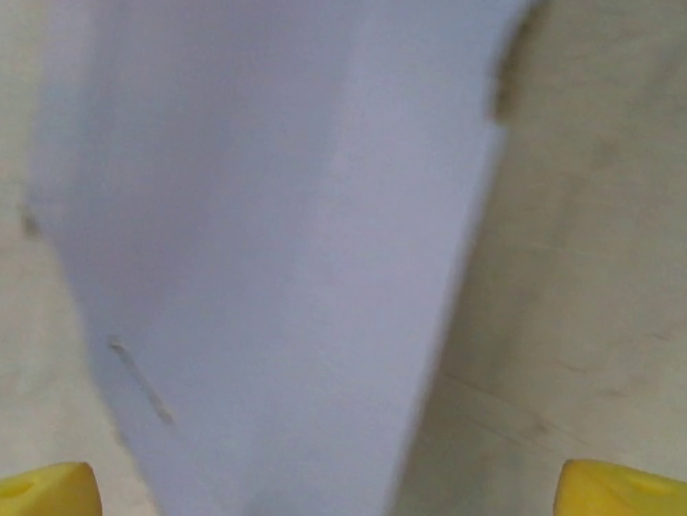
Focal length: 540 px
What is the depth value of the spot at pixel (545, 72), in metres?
The camera is 0.16 metres from the spot at pixel (545, 72).
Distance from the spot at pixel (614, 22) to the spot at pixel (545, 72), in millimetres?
Somewhere around 20 millimetres.
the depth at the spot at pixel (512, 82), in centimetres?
Depth: 17 centimetres.
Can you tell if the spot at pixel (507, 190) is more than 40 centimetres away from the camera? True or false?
False
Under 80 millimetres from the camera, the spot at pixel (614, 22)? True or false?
False
